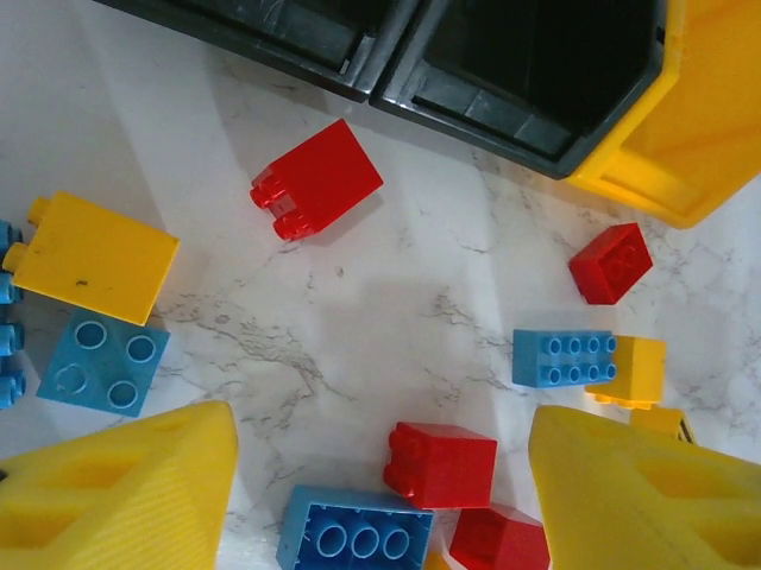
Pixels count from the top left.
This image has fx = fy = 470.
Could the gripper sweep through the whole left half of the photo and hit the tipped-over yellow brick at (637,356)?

No

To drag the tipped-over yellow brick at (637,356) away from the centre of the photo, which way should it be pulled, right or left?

Right

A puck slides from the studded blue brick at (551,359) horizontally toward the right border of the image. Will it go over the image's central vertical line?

No

